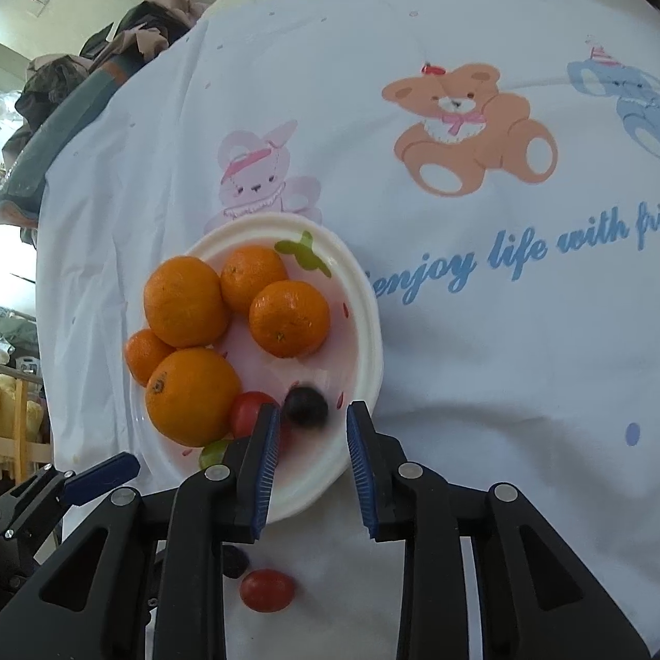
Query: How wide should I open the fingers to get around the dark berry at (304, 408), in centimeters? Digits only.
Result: 2.3
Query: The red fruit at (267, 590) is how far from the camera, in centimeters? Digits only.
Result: 13.4
